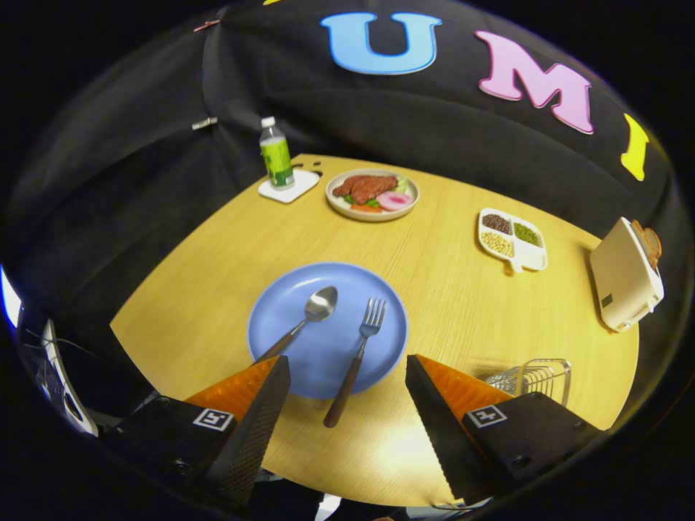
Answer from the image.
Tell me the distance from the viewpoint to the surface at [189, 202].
It's roughly 0.747m from the lens.
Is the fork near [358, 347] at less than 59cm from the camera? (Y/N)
Y
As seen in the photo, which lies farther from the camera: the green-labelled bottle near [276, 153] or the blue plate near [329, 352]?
The green-labelled bottle lies farther out.
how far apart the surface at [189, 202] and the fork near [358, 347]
That's roughly 0.877m.
